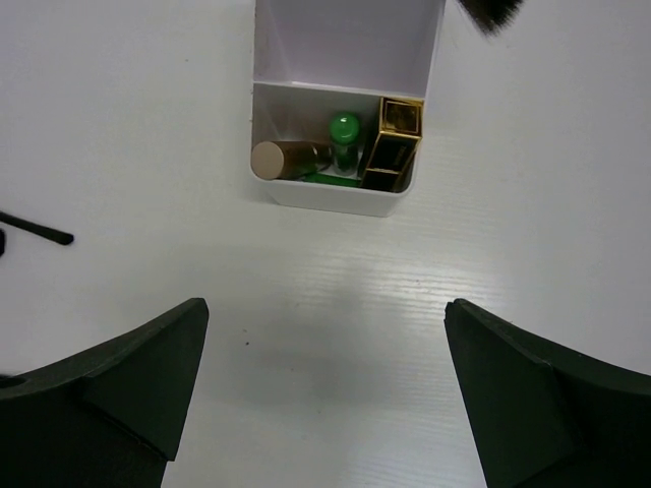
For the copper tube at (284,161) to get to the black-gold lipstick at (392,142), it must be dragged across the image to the right.
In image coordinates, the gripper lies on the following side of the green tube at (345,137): left.
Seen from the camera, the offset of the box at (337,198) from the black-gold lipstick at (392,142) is 3 centimeters to the left, 2 centimeters down and 4 centimeters forward.
